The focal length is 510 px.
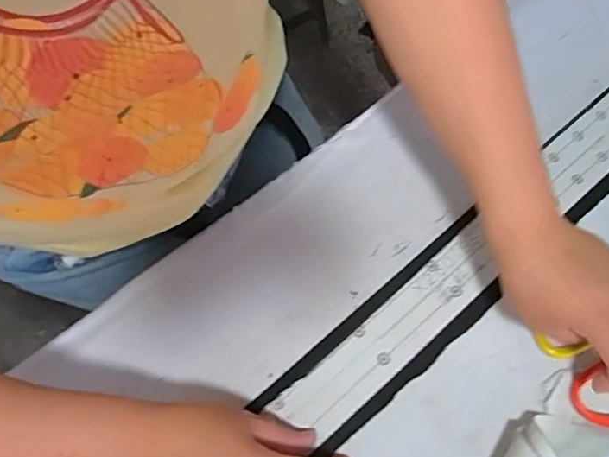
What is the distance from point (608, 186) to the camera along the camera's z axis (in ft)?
1.390

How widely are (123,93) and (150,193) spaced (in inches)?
4.04

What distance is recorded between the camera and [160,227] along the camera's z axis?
42.3 cm

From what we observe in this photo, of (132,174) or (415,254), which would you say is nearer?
(132,174)

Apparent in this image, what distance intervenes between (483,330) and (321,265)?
0.467 feet

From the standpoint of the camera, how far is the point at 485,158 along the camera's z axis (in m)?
0.302

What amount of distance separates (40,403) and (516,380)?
0.313 m

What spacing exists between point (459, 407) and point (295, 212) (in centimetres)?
20.8

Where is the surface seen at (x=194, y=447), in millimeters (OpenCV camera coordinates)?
(-61, 130, 321)

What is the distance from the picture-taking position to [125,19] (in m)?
0.227

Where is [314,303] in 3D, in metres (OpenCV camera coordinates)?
(0.013, 0.061, 0.422)

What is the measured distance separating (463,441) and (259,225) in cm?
23.8

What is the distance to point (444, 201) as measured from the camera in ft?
1.427

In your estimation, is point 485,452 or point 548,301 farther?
point 485,452

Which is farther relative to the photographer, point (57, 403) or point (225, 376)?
point (225, 376)

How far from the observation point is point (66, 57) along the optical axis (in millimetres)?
226

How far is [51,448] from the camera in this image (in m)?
0.302

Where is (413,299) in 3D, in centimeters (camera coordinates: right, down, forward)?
(9.2, 5.8, 41.0)

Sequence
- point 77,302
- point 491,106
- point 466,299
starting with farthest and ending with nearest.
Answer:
point 77,302, point 466,299, point 491,106

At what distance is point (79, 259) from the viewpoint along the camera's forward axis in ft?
1.497

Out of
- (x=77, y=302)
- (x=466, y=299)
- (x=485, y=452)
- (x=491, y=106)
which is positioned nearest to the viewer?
(x=491, y=106)

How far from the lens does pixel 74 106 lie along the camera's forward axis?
24.3 centimetres

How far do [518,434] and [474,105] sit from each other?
0.223 meters
